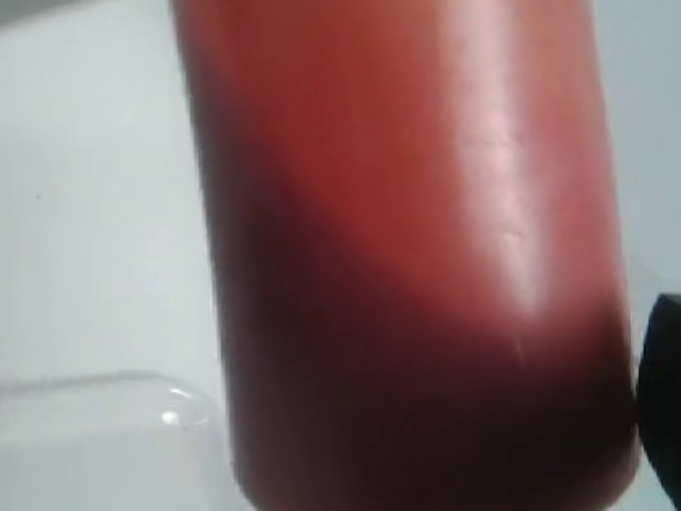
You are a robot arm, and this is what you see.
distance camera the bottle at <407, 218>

~3.7 in.

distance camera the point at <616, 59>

~13.5 in.

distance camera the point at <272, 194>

~3.9 in.

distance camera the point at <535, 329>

~3.6 in.

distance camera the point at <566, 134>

~3.6 in.

